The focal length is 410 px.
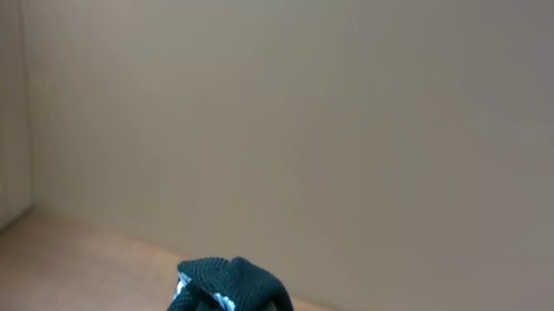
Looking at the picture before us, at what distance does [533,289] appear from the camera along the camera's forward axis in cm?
65.5

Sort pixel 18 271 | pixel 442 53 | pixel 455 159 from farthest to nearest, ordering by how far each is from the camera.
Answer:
pixel 18 271
pixel 455 159
pixel 442 53

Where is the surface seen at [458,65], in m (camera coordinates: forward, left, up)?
(0.511, -0.218, 0.109)

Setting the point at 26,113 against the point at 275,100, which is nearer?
the point at 275,100

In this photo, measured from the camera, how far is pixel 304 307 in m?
0.752

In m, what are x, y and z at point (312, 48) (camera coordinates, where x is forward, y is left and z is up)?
(0.536, -0.044, 0.140)

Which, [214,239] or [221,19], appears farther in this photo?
[214,239]

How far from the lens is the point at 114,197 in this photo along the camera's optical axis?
2.474ft

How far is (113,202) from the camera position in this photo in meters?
0.761

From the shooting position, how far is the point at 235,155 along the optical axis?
64.7 centimetres

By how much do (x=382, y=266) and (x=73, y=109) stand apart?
590 millimetres

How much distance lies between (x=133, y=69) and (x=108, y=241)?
1.189 ft

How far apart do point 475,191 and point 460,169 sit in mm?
43

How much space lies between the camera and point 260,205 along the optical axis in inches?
27.06

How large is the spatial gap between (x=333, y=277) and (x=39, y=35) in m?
0.640

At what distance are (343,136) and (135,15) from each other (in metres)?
0.343

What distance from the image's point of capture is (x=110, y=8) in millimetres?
564

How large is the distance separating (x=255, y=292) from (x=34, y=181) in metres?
0.841

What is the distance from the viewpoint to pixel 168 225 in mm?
761

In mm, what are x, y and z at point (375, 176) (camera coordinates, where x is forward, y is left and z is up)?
(612, -144, -31)

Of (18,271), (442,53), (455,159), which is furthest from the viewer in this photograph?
(18,271)

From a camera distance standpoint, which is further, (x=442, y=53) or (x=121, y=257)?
(x=121, y=257)

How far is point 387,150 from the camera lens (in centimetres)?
58.8
